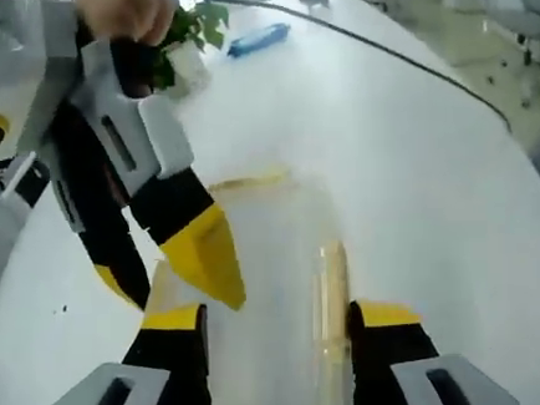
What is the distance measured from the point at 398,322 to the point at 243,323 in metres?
0.141

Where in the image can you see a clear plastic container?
(275, 293)

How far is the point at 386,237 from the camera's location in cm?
19.4

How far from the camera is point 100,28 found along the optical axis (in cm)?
8.1

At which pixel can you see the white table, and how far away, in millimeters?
(431, 181), 205 millimeters

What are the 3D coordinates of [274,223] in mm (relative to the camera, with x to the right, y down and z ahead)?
(4, 20, 245)

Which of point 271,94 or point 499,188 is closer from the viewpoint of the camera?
point 499,188

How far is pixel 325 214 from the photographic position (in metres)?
0.230

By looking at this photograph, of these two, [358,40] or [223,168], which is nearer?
[223,168]

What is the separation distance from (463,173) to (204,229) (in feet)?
0.741

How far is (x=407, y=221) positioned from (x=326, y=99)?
0.730 feet

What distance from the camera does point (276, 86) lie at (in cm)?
42.6

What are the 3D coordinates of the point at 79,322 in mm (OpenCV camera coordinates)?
(-251, 163, 254)

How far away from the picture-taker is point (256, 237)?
0.243 meters

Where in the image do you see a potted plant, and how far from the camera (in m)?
[188, 25], 0.510 m

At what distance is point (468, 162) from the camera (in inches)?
7.76

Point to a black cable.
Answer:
(408, 61)

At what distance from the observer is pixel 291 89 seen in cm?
39.9

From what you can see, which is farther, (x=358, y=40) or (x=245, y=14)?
(x=245, y=14)

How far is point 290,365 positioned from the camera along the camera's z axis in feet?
0.526
